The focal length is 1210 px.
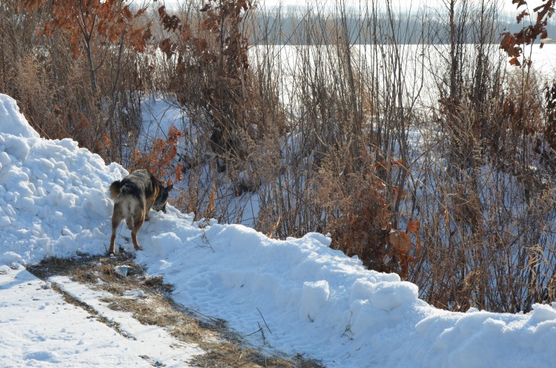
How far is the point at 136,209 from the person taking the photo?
12.6 metres

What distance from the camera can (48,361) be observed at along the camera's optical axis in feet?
24.9

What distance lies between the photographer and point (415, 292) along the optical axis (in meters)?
8.98

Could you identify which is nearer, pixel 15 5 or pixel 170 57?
pixel 170 57

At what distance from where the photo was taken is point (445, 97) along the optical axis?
20375 millimetres

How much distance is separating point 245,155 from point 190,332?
10826 millimetres

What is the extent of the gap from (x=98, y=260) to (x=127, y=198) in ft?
2.41

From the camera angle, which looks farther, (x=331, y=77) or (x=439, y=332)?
(x=331, y=77)

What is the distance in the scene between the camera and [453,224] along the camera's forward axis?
1764 cm

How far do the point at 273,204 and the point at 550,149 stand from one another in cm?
592

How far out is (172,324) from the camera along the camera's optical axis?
9.30 meters

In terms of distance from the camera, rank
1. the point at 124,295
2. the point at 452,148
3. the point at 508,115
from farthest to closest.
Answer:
the point at 508,115 > the point at 452,148 > the point at 124,295

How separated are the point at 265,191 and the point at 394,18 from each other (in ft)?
9.13

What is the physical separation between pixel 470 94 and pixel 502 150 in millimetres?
1944

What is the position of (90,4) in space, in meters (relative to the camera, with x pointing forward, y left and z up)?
(19.45, 3.00, 2.87)

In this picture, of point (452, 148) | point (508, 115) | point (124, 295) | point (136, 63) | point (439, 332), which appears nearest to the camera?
point (439, 332)

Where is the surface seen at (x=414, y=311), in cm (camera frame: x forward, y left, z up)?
(874, -98, -92)

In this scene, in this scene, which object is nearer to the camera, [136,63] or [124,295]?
[124,295]

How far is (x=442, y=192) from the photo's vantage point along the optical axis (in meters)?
13.0

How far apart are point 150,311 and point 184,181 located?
43.0ft

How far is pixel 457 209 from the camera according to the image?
12.9m

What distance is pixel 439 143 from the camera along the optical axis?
47.1 feet

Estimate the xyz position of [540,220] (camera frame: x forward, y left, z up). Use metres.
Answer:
(13.63, -2.95, -0.41)
